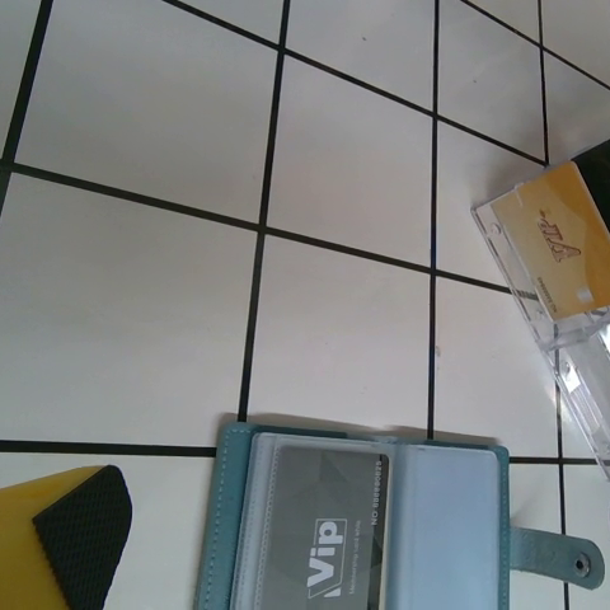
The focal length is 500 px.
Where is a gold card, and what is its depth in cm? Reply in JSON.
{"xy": [567, 242], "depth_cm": 29.2}
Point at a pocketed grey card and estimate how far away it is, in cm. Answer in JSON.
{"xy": [319, 534], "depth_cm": 20.7}
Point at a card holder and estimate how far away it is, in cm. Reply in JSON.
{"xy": [442, 534], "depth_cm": 24.0}
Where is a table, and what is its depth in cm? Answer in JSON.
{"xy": [125, 292], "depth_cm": 19.7}
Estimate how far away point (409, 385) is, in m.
0.258
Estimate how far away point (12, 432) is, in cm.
17.1
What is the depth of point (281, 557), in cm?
19.7
